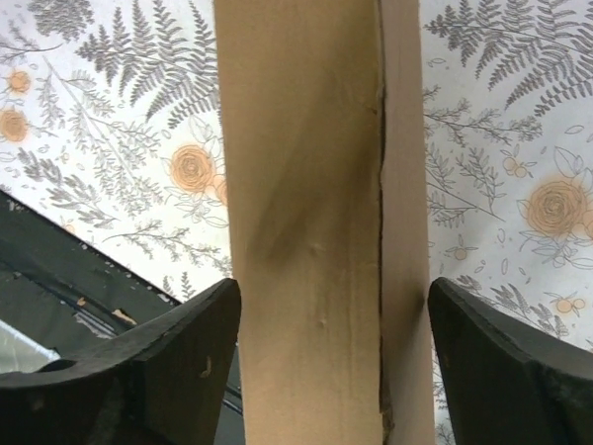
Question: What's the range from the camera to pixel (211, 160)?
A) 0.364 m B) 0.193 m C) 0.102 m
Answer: A) 0.364 m

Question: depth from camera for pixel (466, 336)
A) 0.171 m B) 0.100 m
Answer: B) 0.100 m

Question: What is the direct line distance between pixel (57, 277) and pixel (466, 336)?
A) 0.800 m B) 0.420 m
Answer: B) 0.420 m

